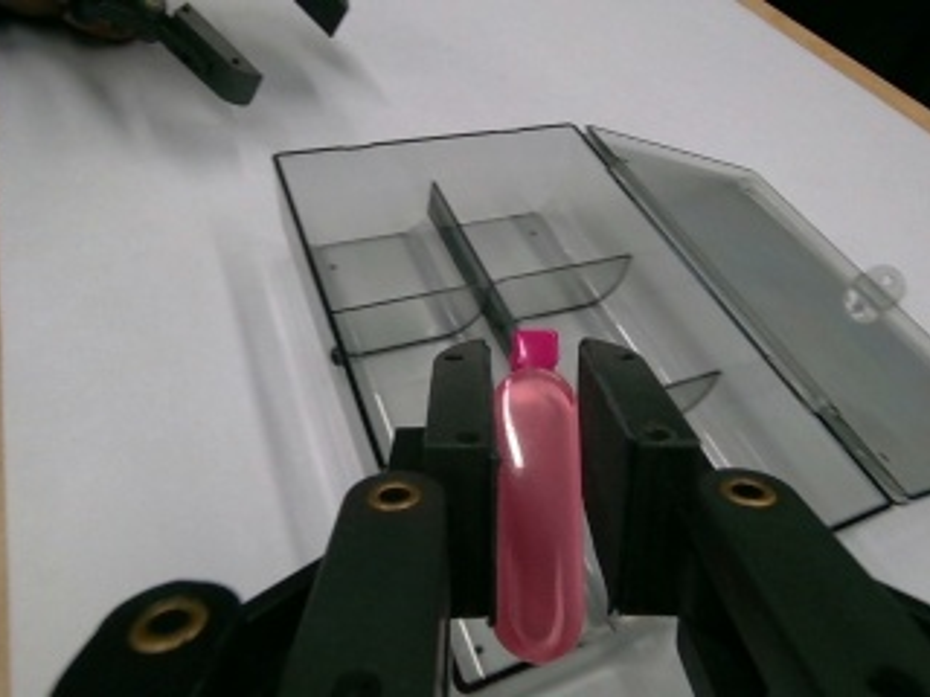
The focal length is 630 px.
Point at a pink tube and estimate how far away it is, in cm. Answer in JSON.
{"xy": [539, 564], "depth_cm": 8.1}
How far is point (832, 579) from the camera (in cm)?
5.6
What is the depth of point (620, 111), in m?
0.364
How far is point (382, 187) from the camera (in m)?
0.245
